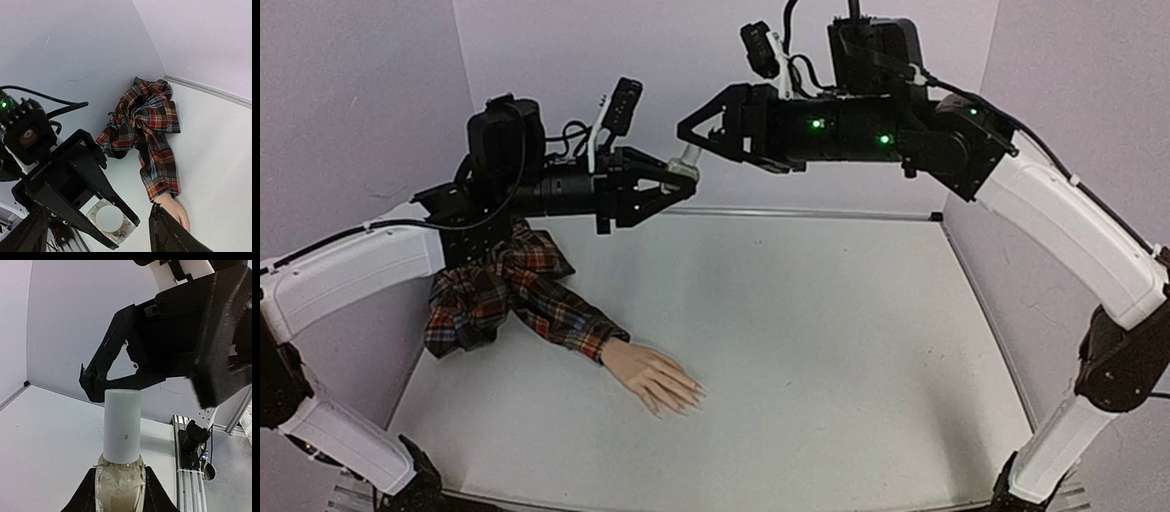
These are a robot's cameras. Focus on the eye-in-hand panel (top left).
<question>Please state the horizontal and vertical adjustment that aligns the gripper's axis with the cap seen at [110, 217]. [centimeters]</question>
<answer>1 cm right; 3 cm down</answer>
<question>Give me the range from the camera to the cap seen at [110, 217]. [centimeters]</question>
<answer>approximately 12 cm</answer>
